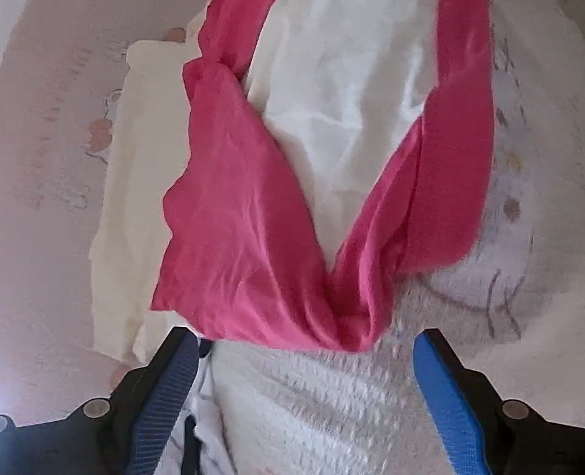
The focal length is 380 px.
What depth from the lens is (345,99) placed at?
0.547 feet

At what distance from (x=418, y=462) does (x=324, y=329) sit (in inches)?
3.04

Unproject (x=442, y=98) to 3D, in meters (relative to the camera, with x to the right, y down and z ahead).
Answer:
(0.060, -0.056, 0.136)

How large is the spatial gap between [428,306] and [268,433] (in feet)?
0.39

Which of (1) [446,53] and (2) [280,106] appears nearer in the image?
(1) [446,53]

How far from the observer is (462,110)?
0.448ft

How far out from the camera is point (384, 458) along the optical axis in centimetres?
13.5

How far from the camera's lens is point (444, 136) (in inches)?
5.32

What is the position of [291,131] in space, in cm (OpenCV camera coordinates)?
(-0.1, -5.7, 19.7)

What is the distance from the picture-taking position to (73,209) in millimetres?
553

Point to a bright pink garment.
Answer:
(236, 206)

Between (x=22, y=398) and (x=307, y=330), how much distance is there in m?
0.65

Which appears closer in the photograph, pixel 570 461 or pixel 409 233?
pixel 570 461

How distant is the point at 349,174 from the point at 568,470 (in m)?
0.14

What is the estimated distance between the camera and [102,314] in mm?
550

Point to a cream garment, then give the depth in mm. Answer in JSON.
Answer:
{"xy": [132, 194], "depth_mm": 571}

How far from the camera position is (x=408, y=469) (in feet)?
0.45

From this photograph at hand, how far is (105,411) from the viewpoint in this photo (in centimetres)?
7.1

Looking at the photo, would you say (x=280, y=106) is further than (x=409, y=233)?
Yes

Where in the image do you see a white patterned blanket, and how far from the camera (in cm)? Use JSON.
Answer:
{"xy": [322, 456], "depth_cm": 15.7}
